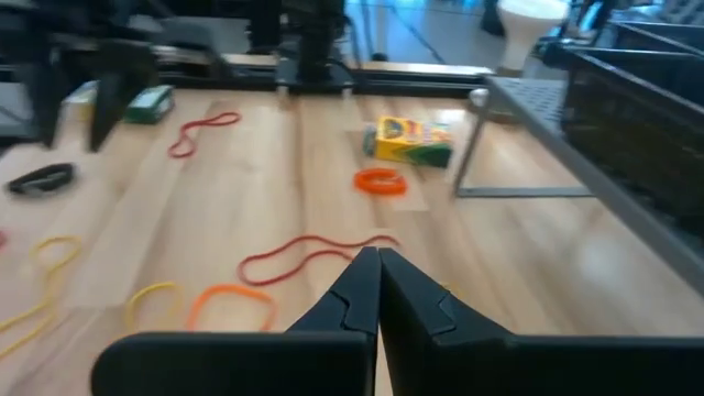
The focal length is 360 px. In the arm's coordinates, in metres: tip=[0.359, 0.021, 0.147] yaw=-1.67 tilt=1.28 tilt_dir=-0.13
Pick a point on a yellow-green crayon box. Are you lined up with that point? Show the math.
Yellow-green crayon box: pixel (404, 141)
Going straight down, the gripper lands: below the image
Error right in the image ≈ 0.070 m
Error up in the image ≈ 0.327 m
Image right, in the arm's axes = (cos(yaw), sin(yaw)) = (cos(-1.67), sin(-1.67)) = (-0.099, -0.995)
Image up, in the arm's axes = (-sin(yaw), cos(yaw)) = (0.995, -0.099)
Move = error right · image right + error up · image up = 0.070 · (-0.099, -0.995) + 0.327 · (0.995, -0.099) = (0.318, -0.102) m
Target = tip + move = (0.359, 0.021) + (0.318, -0.102) = (0.677, -0.081) m
Distance to move = √(0.318² + (-0.102)²) = 0.334 m
Lined up (within 0.02 m)? 0.334 ≥ 0.02, so no
